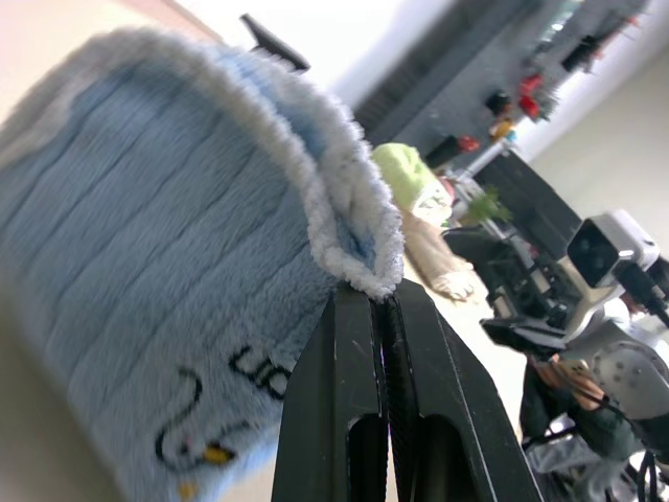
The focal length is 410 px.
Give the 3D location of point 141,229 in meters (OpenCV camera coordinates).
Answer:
(-0.050, -0.006, 0.107)

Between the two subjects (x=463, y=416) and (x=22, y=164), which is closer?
(x=463, y=416)

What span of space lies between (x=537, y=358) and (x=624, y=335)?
62 mm

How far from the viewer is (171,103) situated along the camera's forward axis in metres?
0.109

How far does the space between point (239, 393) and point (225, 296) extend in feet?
0.077

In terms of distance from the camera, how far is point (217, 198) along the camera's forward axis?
0.342 ft

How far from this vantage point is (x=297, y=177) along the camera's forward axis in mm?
97

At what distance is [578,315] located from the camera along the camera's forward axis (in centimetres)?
29.2

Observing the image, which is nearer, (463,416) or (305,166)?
(463,416)

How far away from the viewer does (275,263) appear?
0.323ft

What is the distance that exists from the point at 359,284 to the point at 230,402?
0.146ft

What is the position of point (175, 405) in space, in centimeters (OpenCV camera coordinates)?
(-3.9, 3.8, 10.1)

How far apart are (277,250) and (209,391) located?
0.038 meters

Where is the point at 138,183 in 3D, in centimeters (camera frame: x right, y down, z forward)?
(-5.2, -1.9, 10.9)

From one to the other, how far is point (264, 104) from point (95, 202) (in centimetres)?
5.3

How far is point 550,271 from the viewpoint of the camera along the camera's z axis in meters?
0.300

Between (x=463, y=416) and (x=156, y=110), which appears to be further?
(x=156, y=110)

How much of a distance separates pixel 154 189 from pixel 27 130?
0.132ft

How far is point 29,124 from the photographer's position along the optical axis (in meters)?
0.111

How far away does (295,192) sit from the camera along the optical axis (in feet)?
0.325

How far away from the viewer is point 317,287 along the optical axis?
0.311 ft
